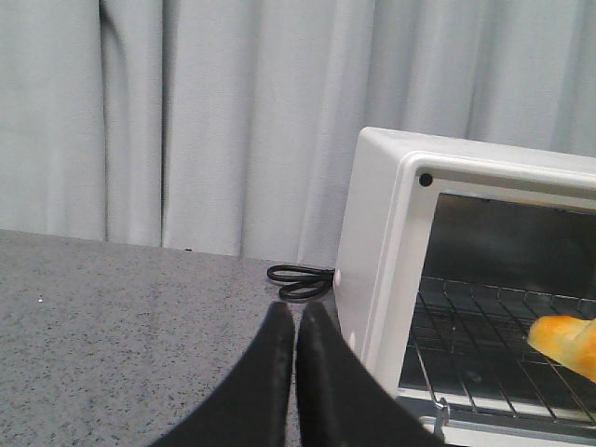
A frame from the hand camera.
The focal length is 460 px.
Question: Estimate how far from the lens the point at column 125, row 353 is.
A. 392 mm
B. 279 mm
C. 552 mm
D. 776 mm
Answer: A

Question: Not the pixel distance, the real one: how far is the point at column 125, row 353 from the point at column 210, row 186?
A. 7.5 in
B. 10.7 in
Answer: B

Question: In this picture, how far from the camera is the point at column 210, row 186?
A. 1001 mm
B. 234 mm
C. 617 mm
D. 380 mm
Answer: C

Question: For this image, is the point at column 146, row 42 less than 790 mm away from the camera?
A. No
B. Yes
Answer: B

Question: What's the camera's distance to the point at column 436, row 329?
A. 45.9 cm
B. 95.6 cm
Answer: A

